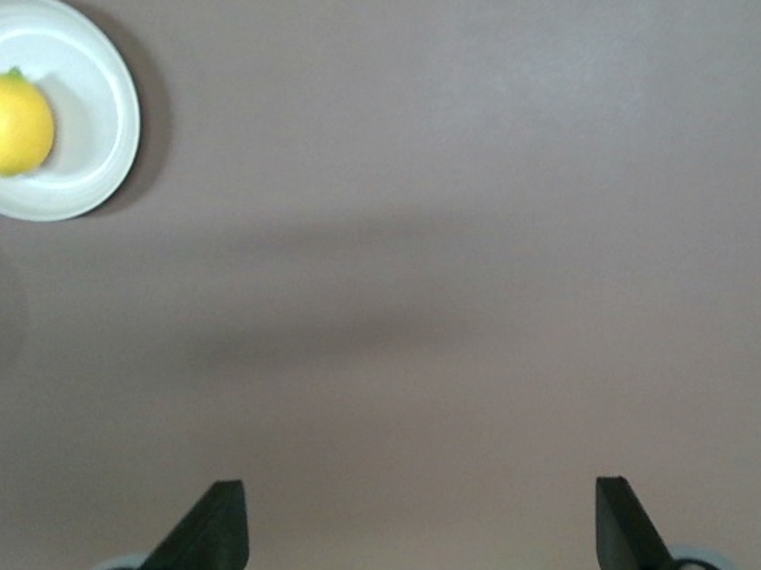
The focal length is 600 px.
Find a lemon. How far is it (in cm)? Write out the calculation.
Position in the image: (8, 114)
Opposite edges: (10, 69), (10, 175)
Size in the image = 175 − 69 = 106 px
Real size ≈ 9.1 cm
Depth = focal length × real size ÷ size in the image = 600 × 9.1 ÷ 106 = 51.5 cm
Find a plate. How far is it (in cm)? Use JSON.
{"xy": [25, 29], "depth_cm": 52.7}
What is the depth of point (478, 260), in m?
0.587
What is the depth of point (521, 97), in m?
0.551
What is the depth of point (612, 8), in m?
0.534
